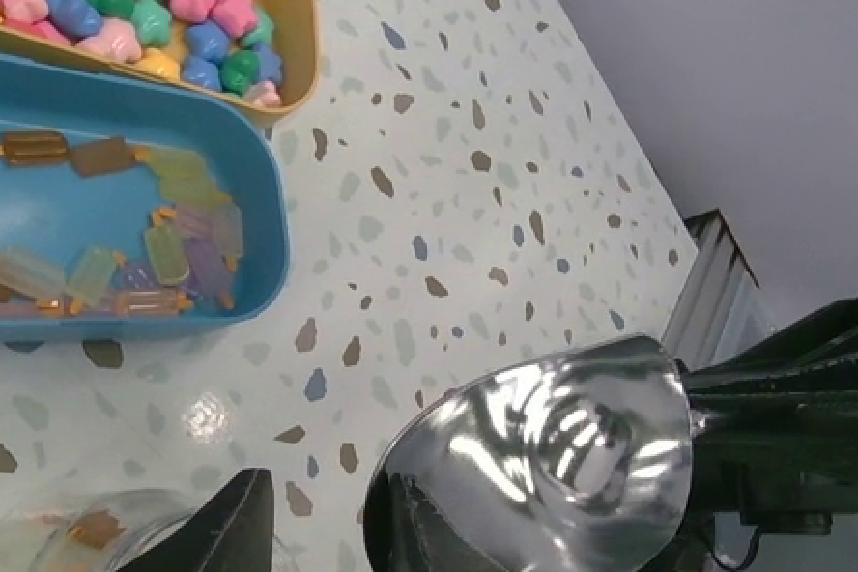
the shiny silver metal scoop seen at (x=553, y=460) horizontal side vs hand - Right.
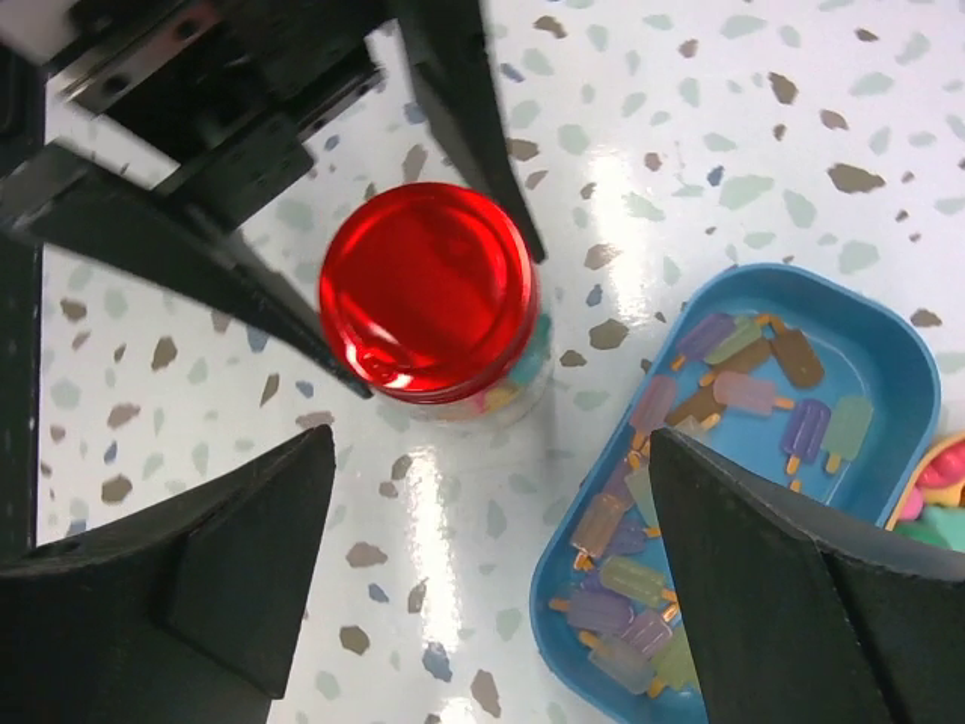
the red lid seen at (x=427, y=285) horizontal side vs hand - Left.
